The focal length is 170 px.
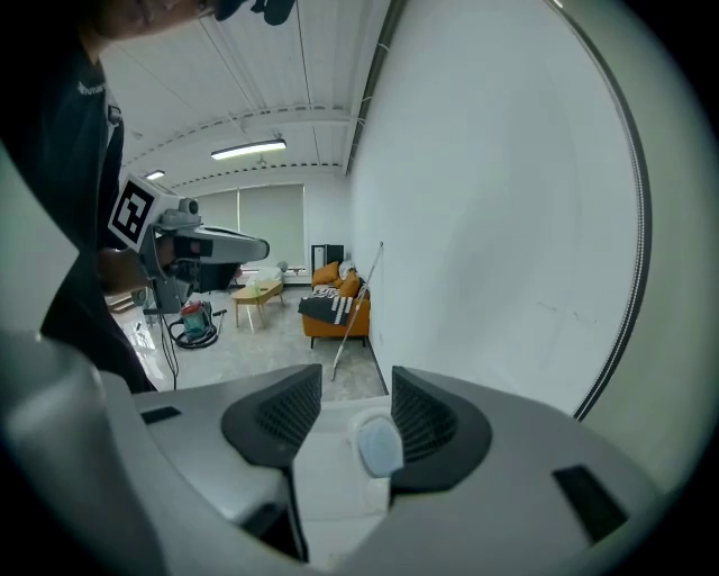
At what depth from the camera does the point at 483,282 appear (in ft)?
1.173

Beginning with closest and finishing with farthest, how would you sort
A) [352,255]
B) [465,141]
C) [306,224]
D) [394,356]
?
[465,141] → [394,356] → [352,255] → [306,224]

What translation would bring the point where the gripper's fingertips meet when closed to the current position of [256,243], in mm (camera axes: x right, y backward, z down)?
(-111, -66, -100)

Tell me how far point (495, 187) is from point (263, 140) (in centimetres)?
329.6

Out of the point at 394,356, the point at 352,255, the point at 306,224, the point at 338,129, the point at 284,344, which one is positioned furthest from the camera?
the point at 306,224

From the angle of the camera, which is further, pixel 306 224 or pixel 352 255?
pixel 306 224

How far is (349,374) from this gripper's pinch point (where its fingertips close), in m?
1.476

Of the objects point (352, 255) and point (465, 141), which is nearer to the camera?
point (465, 141)

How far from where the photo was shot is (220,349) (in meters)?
1.499

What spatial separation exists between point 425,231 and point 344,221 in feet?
10.855

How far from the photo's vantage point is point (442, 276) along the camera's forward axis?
0.533 meters

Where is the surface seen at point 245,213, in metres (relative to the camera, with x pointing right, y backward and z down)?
(-2.769, -3.446, -1.734)

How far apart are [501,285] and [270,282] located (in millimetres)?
2812

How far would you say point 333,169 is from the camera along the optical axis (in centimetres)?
334.7

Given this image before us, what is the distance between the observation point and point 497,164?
0.267m

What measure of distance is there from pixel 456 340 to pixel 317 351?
1.511 meters

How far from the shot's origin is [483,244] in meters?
0.351

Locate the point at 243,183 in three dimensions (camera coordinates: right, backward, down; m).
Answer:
(-2.759, -3.168, -2.386)

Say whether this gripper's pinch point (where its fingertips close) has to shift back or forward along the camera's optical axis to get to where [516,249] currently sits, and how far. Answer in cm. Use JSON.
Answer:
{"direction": "forward", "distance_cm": 15.6}

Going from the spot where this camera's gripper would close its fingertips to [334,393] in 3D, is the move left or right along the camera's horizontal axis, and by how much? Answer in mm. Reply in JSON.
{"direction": "left", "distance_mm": 194}

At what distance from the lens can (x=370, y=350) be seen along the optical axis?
1.720 metres

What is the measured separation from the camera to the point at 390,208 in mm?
1022

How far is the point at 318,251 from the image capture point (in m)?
3.055

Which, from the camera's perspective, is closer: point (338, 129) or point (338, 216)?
point (338, 129)

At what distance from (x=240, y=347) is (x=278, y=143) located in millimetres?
2611

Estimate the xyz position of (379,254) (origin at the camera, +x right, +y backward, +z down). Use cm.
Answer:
(14.3, -124.1, -22.5)

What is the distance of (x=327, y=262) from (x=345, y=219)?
44.91 inches
